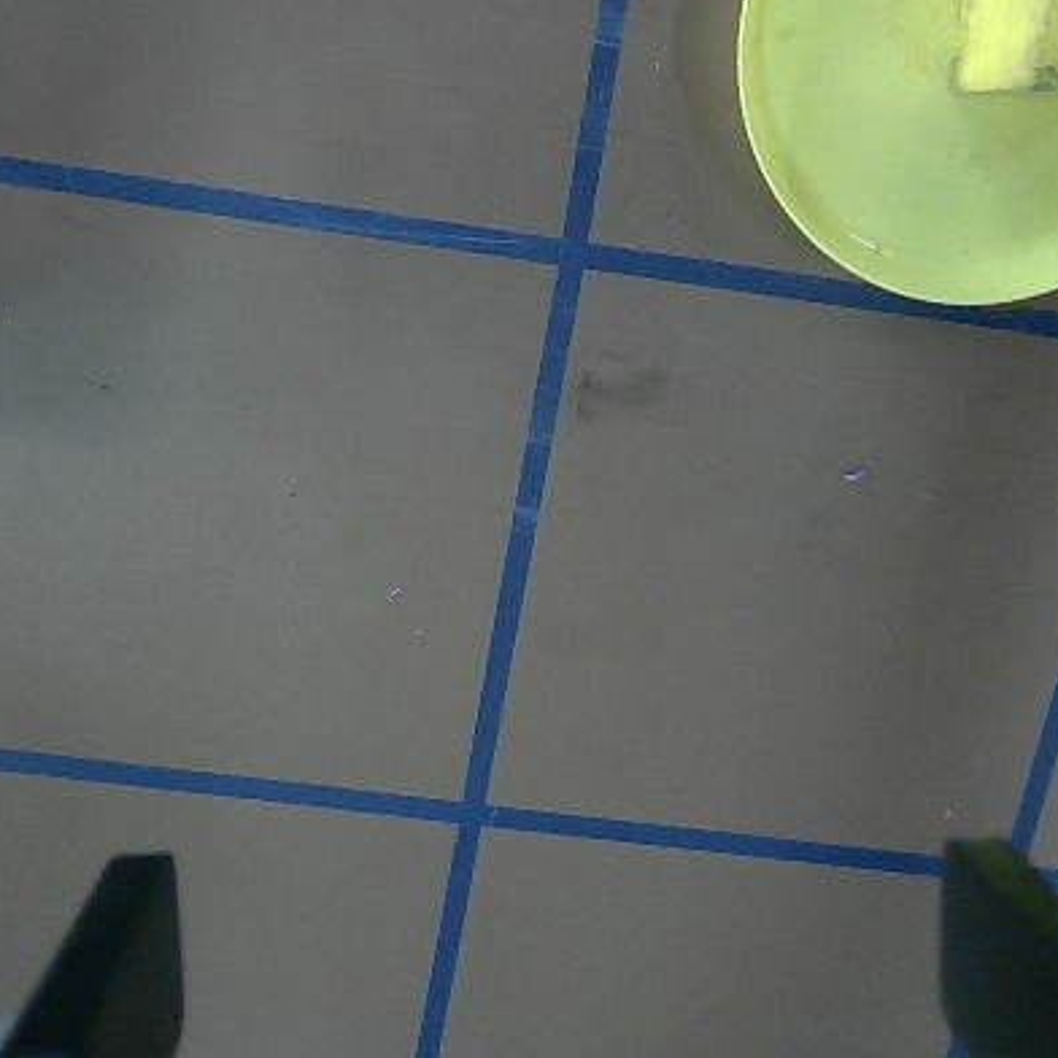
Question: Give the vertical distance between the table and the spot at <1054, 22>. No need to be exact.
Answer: 0.06 meters

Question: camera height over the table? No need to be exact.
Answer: 0.47 meters

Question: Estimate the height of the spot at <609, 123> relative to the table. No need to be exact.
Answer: 0.00 meters

